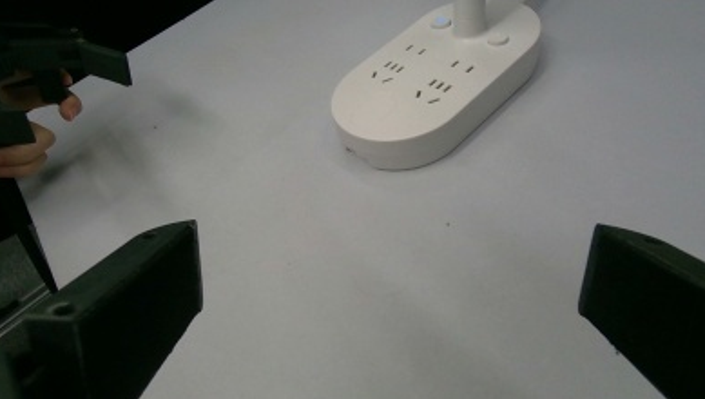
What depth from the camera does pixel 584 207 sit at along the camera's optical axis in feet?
0.732

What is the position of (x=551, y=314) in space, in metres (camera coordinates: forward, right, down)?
(0.193, 0.098, 0.057)

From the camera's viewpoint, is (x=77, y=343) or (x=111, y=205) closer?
(x=77, y=343)

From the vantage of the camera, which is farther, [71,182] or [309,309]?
[71,182]

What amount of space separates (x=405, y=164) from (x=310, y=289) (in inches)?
3.99

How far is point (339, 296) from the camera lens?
0.227 m

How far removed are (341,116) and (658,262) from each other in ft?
0.737

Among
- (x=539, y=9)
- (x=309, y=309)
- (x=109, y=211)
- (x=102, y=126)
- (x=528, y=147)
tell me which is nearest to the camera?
(x=309, y=309)

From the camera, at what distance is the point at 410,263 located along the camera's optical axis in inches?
9.00

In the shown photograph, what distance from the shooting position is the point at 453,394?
0.183 meters

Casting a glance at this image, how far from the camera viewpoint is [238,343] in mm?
225

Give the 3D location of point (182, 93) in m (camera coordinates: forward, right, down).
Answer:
(0.406, -0.176, -0.110)

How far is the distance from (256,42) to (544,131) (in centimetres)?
31.5

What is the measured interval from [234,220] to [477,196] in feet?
0.549

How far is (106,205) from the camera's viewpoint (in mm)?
327

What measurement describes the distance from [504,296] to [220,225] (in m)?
0.194

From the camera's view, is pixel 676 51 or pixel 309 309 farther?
pixel 676 51

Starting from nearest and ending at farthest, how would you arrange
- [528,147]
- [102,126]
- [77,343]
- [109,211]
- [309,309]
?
[77,343]
[309,309]
[528,147]
[109,211]
[102,126]

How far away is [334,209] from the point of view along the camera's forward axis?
26.7cm

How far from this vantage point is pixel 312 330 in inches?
8.62

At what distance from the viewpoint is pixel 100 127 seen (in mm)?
404

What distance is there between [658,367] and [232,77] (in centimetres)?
40.5

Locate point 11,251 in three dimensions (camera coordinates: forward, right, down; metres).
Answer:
(1.180, -1.037, 0.157)
